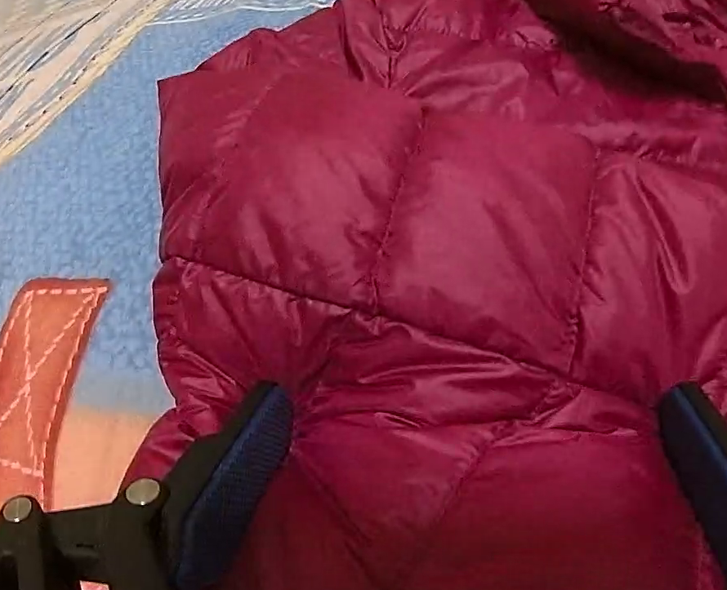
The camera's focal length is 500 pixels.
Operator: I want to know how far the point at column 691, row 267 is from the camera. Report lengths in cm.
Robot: 10.0
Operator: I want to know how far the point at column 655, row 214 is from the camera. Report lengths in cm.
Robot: 10.5
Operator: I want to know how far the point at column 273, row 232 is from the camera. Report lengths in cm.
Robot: 11.2
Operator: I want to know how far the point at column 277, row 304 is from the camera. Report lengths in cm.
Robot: 11.0
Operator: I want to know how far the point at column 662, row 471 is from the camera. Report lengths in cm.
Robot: 8.8
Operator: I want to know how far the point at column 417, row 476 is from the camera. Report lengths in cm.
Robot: 9.7
